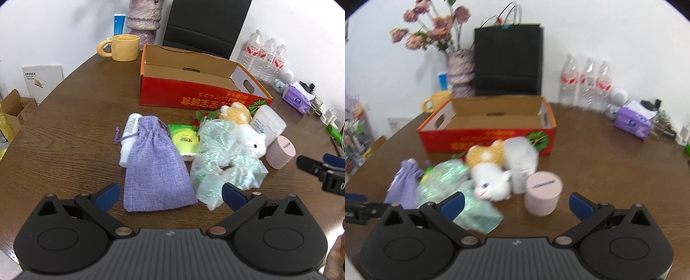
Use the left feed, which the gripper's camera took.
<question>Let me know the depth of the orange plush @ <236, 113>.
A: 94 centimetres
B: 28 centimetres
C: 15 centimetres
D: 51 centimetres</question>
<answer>B</answer>
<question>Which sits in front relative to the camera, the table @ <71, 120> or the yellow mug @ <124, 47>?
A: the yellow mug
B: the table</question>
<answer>B</answer>
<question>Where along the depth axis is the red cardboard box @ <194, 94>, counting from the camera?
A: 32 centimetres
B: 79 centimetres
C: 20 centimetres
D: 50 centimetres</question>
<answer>A</answer>
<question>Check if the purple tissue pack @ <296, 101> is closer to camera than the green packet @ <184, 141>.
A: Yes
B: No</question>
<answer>B</answer>
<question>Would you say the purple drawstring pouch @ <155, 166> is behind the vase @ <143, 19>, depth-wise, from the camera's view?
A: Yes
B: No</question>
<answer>B</answer>
